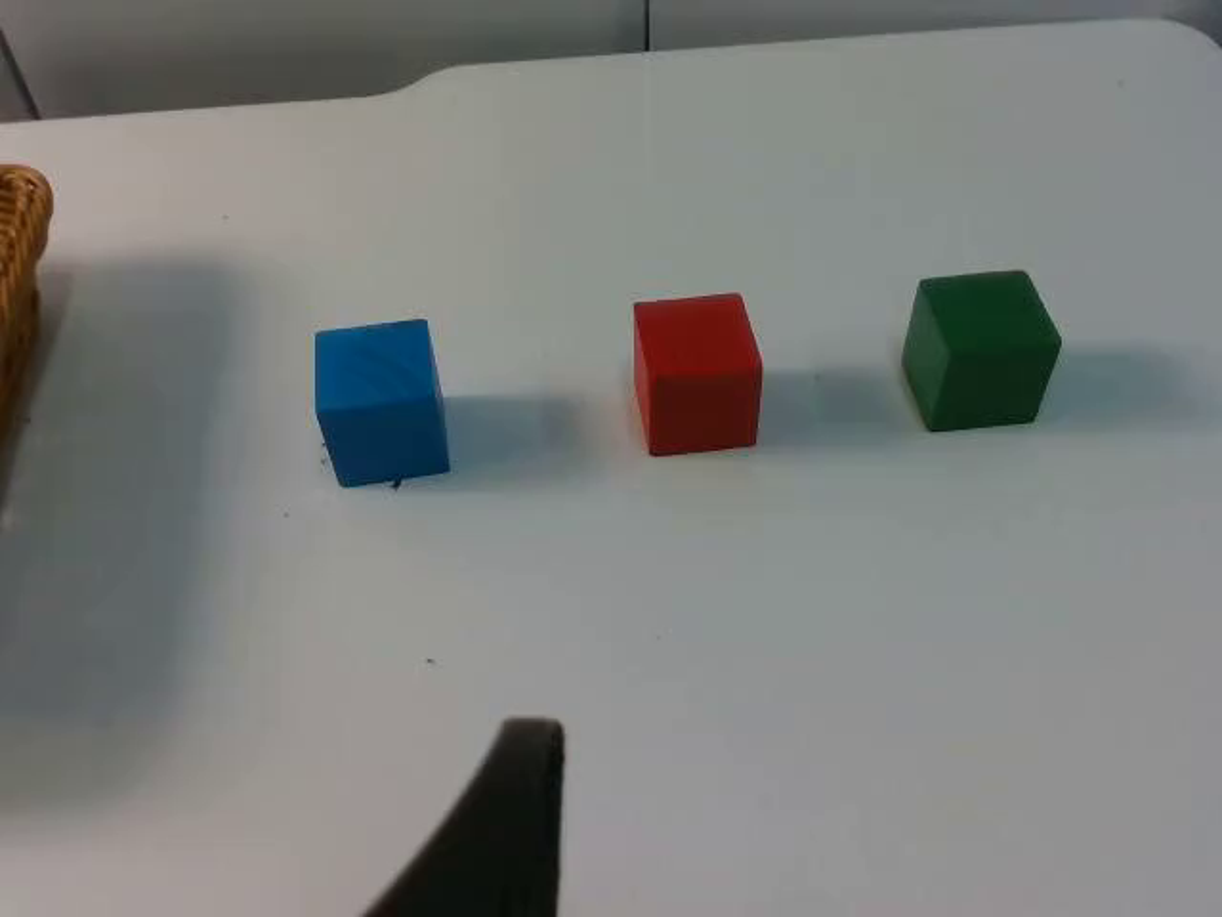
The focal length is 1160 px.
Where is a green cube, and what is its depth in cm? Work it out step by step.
Pixel: (982, 344)
Opposite edges: (904, 357), (1060, 343)
Apparent span = √((1060 - 904)² + (357 - 343)²) = 157 px
Physical span ≈ 7.1 cm
Depth = focal length · physical span / apparent span = 1160 · 7.1 / 157 = 52.5 cm
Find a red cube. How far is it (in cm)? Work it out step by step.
Pixel: (697, 362)
Opposite edges: (691, 299), (705, 449)
Apparent span = √((705 - 691)² + (449 - 299)²) = 151 px
Physical span ≈ 6.6 cm
Depth = focal length · physical span / apparent span = 1160 · 6.6 / 151 = 50.7 cm
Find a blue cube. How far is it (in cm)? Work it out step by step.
Pixel: (379, 409)
Opposite edges: (368, 327), (388, 480)
Apparent span = √((388 - 368)² + (480 - 327)²) = 154 px
Physical span ≈ 6.7 cm
Depth = focal length · physical span / apparent span = 1160 · 6.7 / 154 = 50.5 cm
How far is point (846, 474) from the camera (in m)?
0.509
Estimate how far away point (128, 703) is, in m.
0.446
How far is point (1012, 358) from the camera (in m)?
0.490
